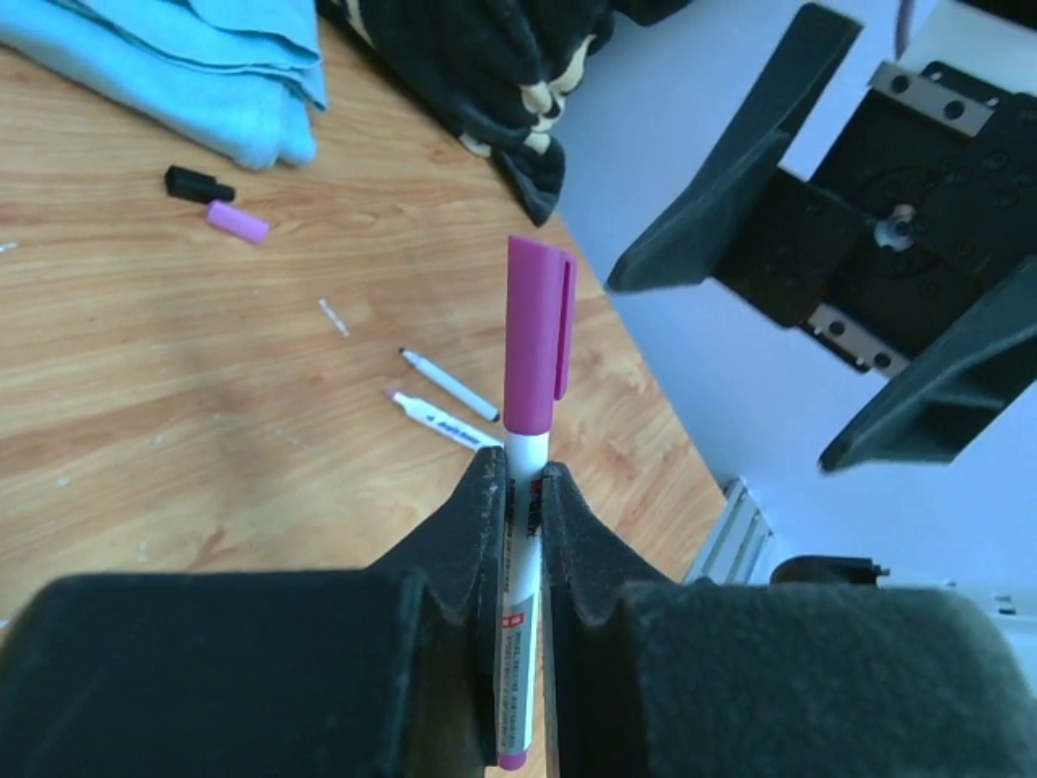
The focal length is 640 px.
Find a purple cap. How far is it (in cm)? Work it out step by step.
Pixel: (541, 271)
Endpoints: (537, 433), (542, 245)
Apparent size = sqrt((542 - 537)**2 + (433 - 245)**2) = 188 px
Real size ~ 4.0 cm
Distance = focal length * real size / apparent size = 640 * 4.0 / 188 = 13.6 cm
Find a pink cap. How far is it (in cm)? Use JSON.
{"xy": [221, 214], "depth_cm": 33.6}
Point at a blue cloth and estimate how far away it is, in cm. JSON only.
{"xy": [224, 72], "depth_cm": 35.9}
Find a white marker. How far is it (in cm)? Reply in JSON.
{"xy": [423, 412], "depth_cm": 38.5}
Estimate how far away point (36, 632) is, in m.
0.032
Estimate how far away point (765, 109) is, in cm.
21.4
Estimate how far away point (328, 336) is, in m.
0.365
